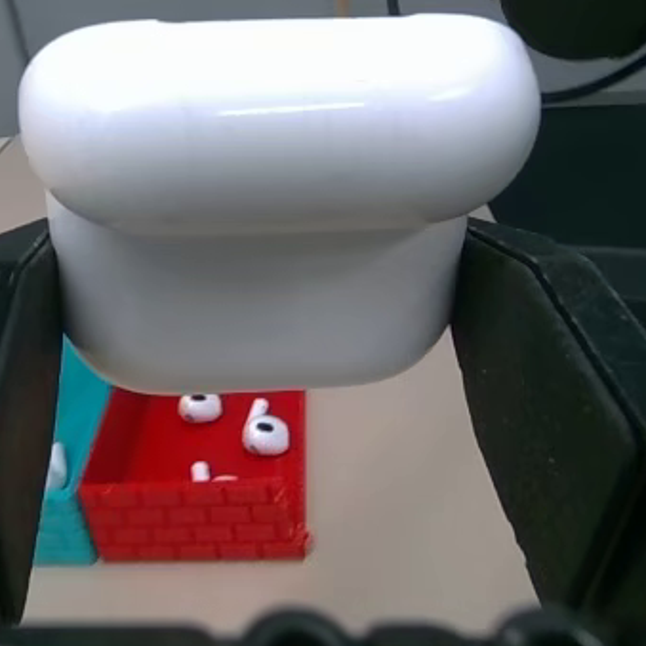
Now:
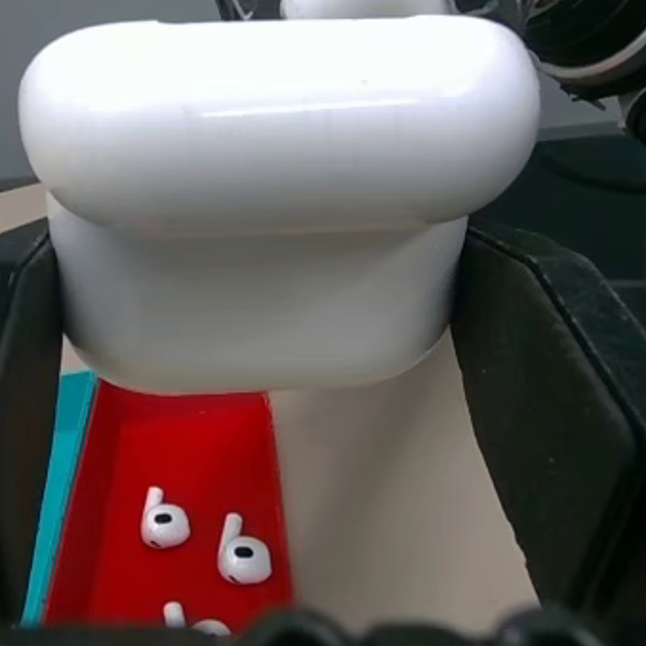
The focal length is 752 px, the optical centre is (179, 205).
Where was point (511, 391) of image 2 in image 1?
on the gripper
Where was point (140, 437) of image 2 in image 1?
hidden
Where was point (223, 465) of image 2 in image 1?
hidden
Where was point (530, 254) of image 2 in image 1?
on the gripper
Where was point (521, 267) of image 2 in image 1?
on the gripper
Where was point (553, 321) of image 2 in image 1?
on the gripper
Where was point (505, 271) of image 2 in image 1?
on the gripper
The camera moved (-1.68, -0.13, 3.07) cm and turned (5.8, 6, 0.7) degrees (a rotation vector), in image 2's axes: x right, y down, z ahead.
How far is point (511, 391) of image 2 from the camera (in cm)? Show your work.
In image 1: it moves with the camera, so can't triangulate
Depth ≈ 7.7 cm
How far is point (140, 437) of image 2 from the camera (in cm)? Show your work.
In image 1: hidden, so can't triangulate
Depth ≈ 31.8 cm
